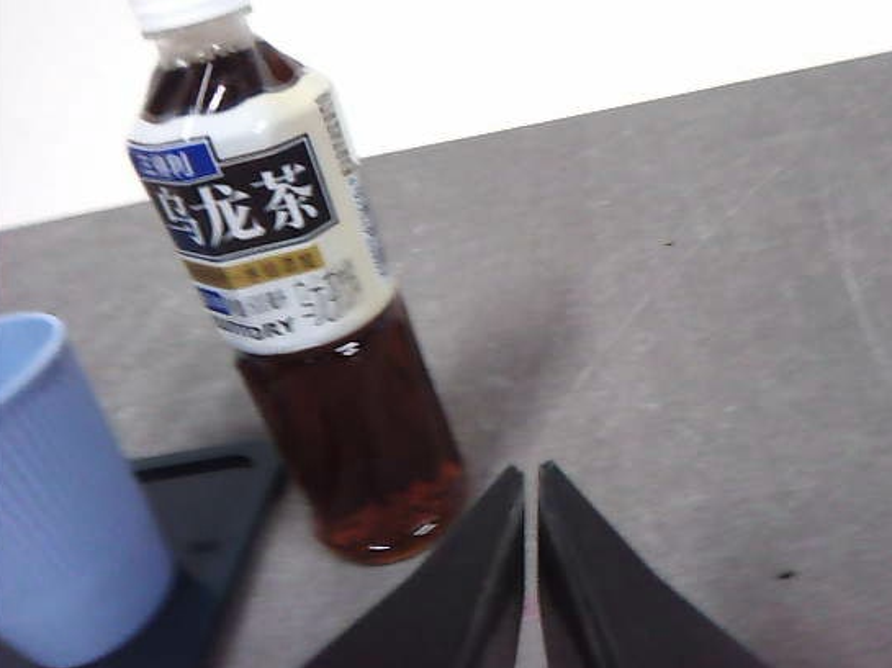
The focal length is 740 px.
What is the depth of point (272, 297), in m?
0.23
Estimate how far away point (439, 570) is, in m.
0.09
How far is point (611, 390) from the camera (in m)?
0.34
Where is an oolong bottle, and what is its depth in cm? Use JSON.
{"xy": [303, 272], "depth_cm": 23.0}
